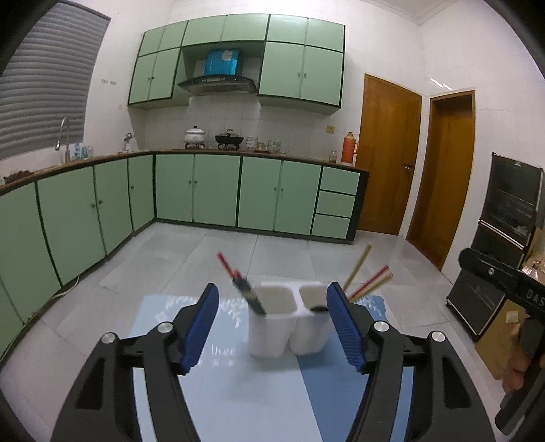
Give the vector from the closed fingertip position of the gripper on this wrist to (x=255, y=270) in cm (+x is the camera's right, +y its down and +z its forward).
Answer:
(-12.1, 24.9, 137.3)

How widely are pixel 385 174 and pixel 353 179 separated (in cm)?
85.5

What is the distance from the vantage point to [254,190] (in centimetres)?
191.4

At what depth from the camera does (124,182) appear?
139.6 cm

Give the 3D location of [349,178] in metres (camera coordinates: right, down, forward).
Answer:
(0.722, -0.495, 1.815)

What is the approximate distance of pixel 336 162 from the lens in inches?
76.43

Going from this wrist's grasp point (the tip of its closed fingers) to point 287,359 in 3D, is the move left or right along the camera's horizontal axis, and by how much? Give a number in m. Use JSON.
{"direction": "right", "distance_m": 0.028}

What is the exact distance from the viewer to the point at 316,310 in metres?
0.286

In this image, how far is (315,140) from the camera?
2.201 metres

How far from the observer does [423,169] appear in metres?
2.103

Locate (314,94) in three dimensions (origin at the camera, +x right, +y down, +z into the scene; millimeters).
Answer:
(398, -1278, 1621)

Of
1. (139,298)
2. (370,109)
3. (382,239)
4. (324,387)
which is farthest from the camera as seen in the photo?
(382,239)

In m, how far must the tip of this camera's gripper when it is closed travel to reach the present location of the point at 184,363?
0.076

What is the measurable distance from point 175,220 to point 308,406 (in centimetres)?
217.6

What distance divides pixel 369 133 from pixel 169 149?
2271mm

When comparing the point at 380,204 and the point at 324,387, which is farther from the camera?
the point at 380,204

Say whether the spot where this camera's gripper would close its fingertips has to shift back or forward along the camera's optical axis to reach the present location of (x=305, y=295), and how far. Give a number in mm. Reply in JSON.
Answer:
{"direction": "forward", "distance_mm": 197}

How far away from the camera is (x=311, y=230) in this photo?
2039mm

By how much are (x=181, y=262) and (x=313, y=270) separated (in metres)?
1.013

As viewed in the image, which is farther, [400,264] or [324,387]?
[400,264]

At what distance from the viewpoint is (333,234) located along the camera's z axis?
2043 millimetres

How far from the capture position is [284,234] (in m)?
2.081

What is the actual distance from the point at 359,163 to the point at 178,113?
90.57 inches

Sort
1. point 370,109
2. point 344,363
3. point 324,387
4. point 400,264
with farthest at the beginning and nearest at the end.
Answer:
1. point 370,109
2. point 400,264
3. point 344,363
4. point 324,387

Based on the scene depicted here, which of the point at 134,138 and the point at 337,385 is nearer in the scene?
the point at 337,385

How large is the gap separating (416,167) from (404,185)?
1.056ft

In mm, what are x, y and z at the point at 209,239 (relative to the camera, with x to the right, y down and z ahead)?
(-579, 73, 1864)
